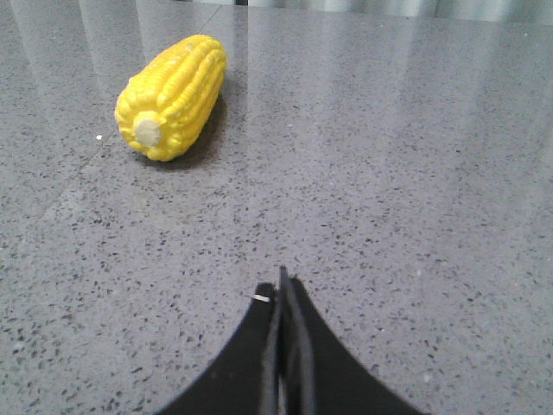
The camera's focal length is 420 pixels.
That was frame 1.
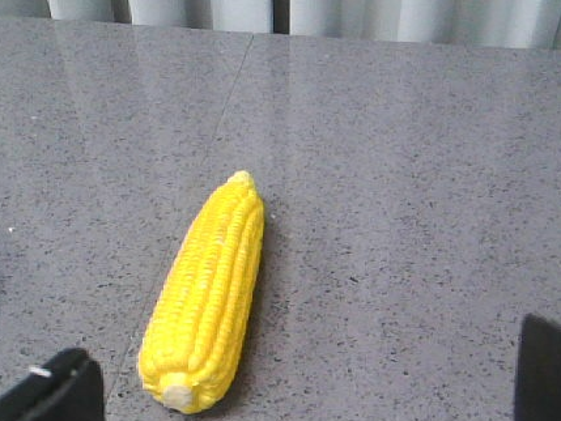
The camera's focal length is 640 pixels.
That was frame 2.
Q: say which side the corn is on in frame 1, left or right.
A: left
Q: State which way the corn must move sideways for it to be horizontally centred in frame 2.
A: right
